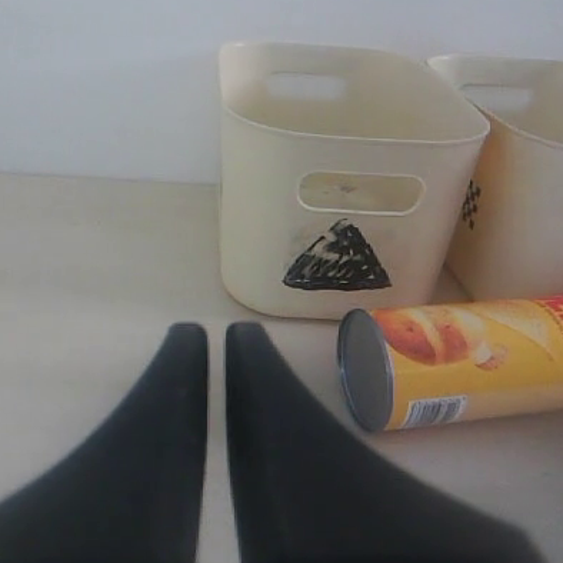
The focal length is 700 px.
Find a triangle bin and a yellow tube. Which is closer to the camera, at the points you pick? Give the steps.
Triangle bin: pixel (337, 172), depth ≈ 43.4 cm
Yellow tube: pixel (509, 355), depth ≈ 39.0 cm
Comparison: 39.0 < 43.4
Closer to the camera: yellow tube
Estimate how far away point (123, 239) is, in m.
0.582
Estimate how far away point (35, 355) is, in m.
0.440
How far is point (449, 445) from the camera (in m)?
0.400
